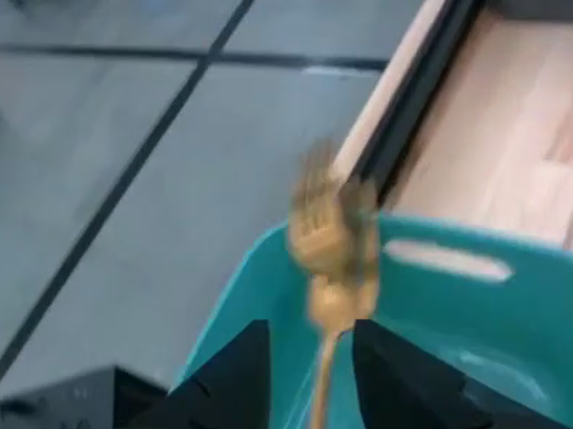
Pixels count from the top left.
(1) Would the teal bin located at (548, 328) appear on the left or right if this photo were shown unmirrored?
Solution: right
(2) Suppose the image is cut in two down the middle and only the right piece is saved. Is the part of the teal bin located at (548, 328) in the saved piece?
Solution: yes
